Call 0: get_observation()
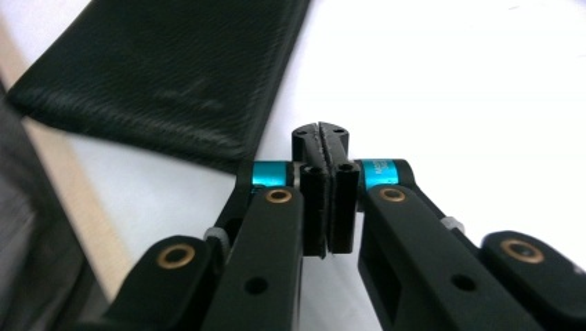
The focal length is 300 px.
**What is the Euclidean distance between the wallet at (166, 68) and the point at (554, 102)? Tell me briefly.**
I'd say 179 millimetres.

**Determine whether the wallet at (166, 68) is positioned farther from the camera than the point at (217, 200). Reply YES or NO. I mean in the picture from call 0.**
YES.

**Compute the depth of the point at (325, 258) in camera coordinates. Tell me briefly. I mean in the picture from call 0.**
It's roughly 96 millimetres from the lens.

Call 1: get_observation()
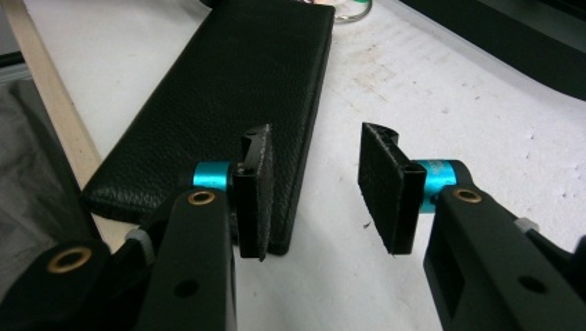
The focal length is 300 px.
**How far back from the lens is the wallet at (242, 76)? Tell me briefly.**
I'd say 185 millimetres.

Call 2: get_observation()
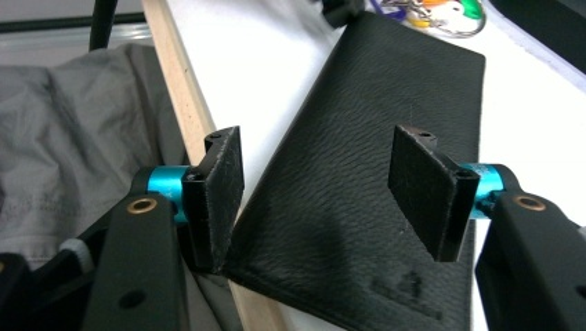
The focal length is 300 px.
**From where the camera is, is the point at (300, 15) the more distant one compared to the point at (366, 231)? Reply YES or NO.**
YES.

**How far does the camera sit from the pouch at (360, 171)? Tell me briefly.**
About 149 millimetres.

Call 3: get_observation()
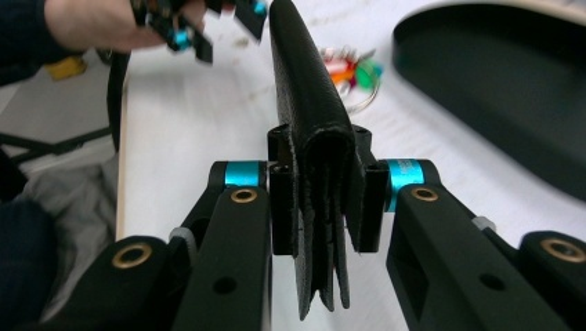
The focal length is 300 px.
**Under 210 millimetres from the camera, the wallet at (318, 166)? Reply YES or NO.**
YES.

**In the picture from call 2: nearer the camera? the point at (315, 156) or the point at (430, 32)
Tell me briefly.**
The point at (315, 156), by the look of it.

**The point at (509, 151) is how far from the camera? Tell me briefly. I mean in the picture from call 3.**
214 millimetres.

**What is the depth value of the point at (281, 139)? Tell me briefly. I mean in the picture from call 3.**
I'd say 105 millimetres.

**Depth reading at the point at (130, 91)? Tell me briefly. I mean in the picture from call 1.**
Around 190 millimetres.

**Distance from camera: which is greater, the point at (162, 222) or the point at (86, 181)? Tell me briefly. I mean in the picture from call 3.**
Probably the point at (86, 181).

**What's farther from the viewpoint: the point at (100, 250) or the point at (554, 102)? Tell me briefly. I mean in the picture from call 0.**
It would be the point at (554, 102).

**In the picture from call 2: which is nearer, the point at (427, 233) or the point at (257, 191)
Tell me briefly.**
The point at (427, 233), it seems.

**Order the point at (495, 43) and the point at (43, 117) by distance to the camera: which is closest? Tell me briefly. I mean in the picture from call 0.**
The closer one is the point at (43, 117).

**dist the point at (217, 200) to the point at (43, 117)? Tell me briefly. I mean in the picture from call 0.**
I'd say 85 millimetres.

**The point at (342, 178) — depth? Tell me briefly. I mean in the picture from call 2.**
The depth is 146 millimetres.

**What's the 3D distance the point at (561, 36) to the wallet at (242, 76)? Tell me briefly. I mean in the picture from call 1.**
Just about 293 millimetres.

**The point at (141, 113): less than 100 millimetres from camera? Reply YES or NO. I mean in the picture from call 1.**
NO.

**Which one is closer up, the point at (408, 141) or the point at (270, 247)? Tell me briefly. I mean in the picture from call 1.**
The point at (270, 247) is closest.

